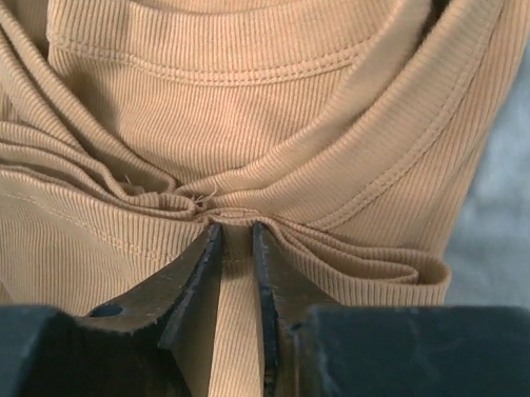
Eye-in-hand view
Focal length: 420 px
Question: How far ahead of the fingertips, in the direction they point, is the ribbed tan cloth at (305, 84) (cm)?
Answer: 3

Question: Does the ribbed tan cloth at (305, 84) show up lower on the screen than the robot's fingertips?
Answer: no

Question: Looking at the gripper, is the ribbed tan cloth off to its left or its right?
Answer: right

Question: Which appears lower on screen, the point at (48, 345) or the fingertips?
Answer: the point at (48, 345)

